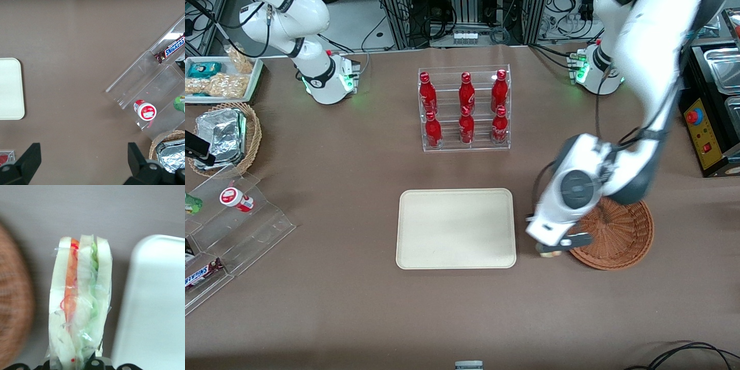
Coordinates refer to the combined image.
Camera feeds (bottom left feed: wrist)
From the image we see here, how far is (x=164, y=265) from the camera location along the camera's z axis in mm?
272

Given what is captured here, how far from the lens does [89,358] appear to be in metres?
0.120

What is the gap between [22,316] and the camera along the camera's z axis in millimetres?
249

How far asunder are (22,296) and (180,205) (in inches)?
9.55

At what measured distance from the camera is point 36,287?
0.290 meters

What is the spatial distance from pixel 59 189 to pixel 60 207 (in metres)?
0.023

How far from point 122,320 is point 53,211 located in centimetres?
19.0

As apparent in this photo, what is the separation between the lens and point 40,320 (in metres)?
0.299

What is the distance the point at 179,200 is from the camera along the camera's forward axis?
0.842ft

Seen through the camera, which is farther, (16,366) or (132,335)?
(132,335)

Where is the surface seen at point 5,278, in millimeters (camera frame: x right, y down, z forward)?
(-129, 2, 280)

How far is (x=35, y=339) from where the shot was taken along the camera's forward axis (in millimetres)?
307

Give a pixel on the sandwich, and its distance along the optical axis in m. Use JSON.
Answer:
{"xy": [78, 320], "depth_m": 0.117}

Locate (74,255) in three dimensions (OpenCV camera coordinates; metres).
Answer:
(-0.013, -0.015, 0.131)

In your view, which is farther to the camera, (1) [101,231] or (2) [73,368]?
(1) [101,231]

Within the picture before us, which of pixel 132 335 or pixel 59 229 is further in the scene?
pixel 132 335

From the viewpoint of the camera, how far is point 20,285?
0.240 meters

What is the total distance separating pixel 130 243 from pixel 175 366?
0.214 m
